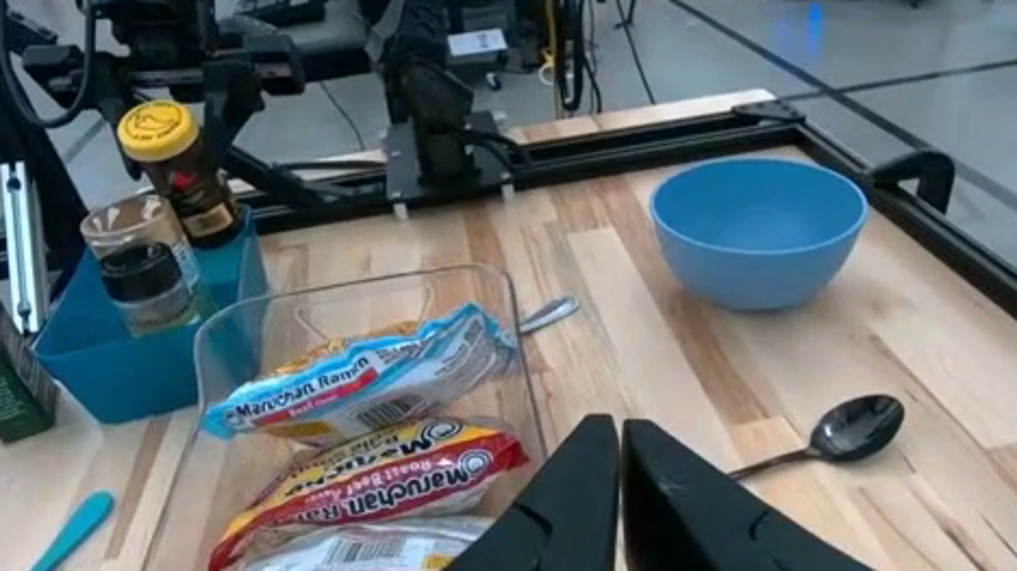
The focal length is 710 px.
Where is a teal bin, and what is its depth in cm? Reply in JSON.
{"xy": [127, 374], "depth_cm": 45.3}
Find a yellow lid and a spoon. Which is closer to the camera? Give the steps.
Yellow lid: pixel (155, 124), depth ≈ 48.0 cm
Spoon: pixel (855, 430), depth ≈ 39.0 cm
Comparison: 39.0 < 48.0
Closer: spoon
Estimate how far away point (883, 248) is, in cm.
57.0
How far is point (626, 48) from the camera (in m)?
4.05
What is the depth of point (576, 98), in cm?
166.5
